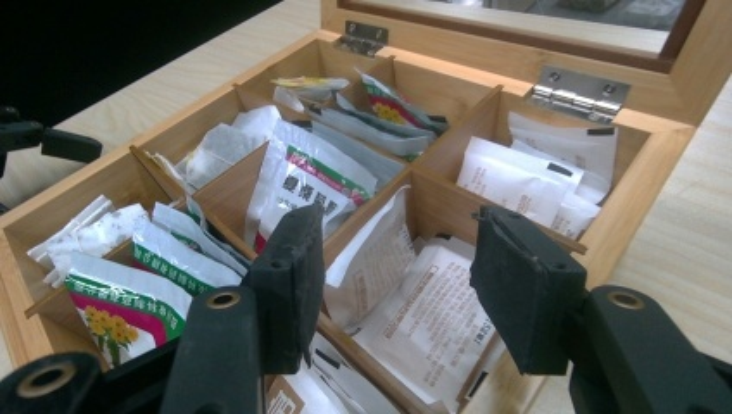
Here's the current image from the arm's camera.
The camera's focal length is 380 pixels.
Of pixel x=75, y=159 and pixel x=439, y=285, the one farther from the camera is pixel x=75, y=159.
The camera is separated from pixel x=656, y=168 by 5 inches.
Looking at pixel x=413, y=107 and pixel x=175, y=163, what sits nearer the lens is pixel x=413, y=107.
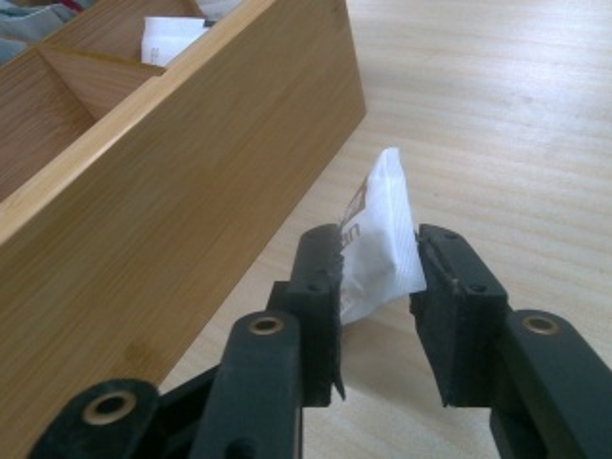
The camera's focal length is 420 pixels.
Of pixel x=327, y=62 and pixel x=174, y=150, the one farther from the camera is pixel x=327, y=62.
The camera is separated from pixel x=530, y=245 by 5 inches.
Looking at pixel x=65, y=188 and pixel x=502, y=196, what sits nearer the lens is pixel x=65, y=188.
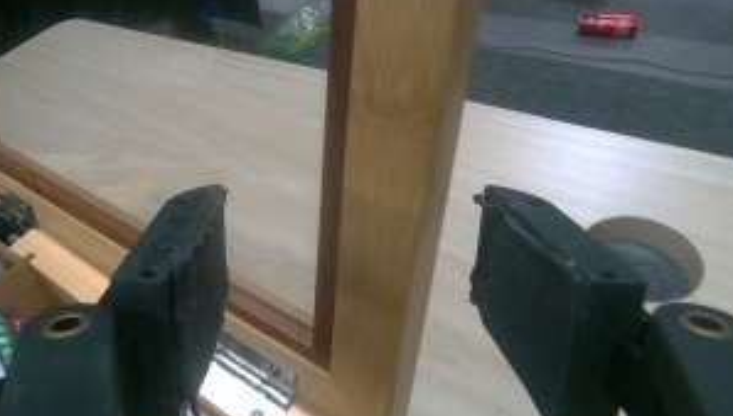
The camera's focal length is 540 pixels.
Of pixel x=40, y=254 and pixel x=443, y=392, the one farther from the camera is pixel x=443, y=392.
The camera is separated from pixel x=6, y=222 by 8 inches.
Looking at pixel x=33, y=368 and pixel x=13, y=244, what sits nearer the lens is pixel x=33, y=368.
